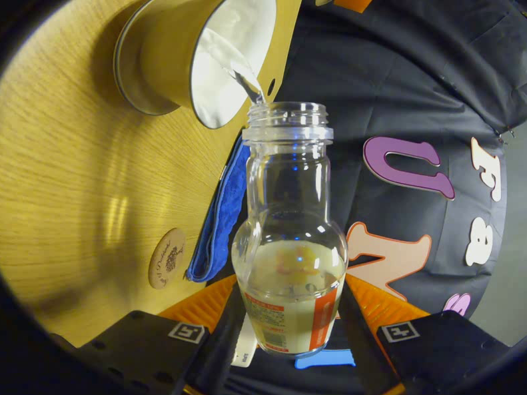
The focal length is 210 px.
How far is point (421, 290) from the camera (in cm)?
55.1
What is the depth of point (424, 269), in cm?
57.4
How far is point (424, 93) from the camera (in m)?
0.719
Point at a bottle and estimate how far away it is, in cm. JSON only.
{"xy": [289, 229], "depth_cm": 8.2}
